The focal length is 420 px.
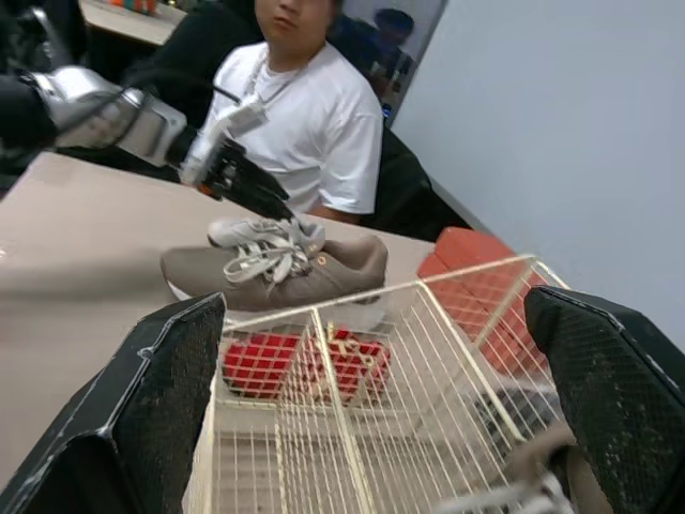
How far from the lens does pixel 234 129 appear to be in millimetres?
416

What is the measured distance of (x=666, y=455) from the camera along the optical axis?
6.1 cm

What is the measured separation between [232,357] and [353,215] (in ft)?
1.893

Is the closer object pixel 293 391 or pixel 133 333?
pixel 133 333

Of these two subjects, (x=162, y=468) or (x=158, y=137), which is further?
(x=158, y=137)

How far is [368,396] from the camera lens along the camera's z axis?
377 mm

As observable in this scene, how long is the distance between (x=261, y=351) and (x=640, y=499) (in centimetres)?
31.3

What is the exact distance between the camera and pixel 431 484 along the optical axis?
36.6cm

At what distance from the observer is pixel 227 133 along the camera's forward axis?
0.416m

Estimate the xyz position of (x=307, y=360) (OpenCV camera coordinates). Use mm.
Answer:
(-25, 75, 325)

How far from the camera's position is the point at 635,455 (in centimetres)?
6.7

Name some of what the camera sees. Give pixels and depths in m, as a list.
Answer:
- seated person [289, 119]: 0.895 m

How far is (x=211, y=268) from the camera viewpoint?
0.414 m

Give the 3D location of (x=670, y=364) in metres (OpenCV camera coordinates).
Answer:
(0.051, 0.015, 0.063)

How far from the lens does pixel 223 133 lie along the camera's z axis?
412mm

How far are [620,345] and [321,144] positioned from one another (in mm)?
872

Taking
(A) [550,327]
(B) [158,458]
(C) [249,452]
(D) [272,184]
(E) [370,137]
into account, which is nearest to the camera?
(B) [158,458]

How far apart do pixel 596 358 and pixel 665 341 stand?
11 millimetres
